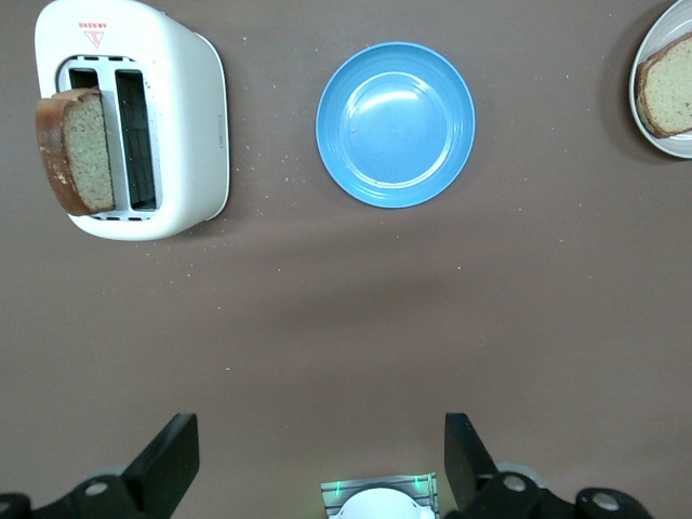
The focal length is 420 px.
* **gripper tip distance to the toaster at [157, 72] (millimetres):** 357
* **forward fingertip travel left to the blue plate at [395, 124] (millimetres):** 392
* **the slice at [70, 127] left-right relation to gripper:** left
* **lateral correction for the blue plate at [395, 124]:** right
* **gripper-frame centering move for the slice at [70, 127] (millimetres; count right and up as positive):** [-218, 159]
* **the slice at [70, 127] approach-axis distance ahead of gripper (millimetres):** 190
